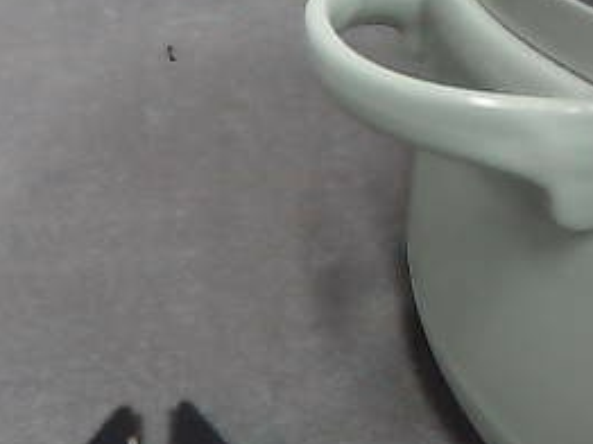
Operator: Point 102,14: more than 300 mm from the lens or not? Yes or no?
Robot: Yes.
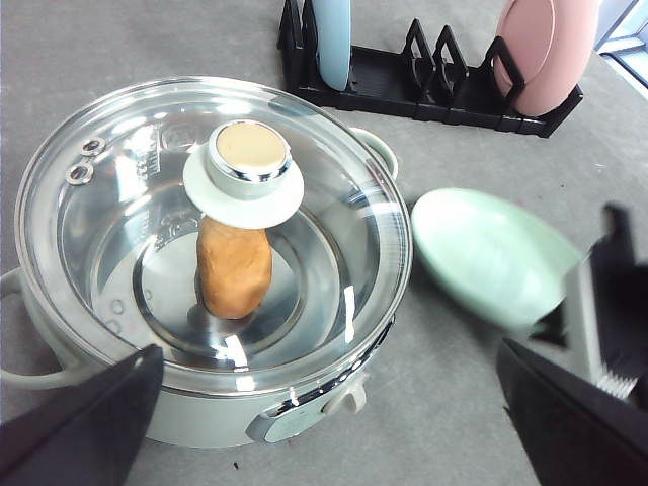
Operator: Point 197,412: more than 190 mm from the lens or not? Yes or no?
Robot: Yes.
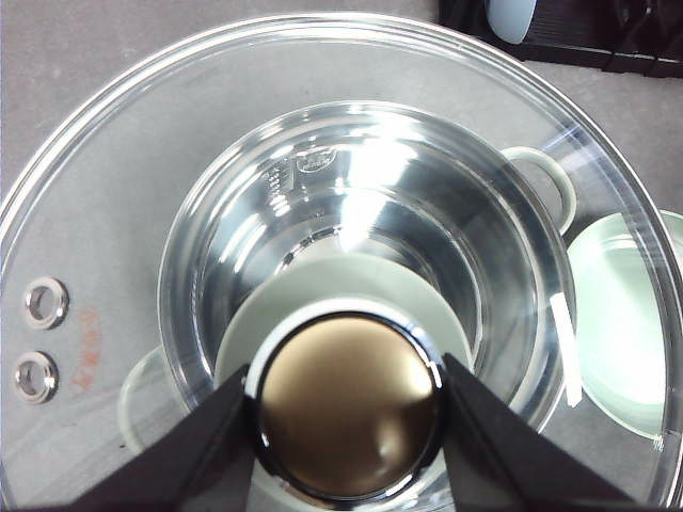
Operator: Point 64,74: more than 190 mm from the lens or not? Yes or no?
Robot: Yes.
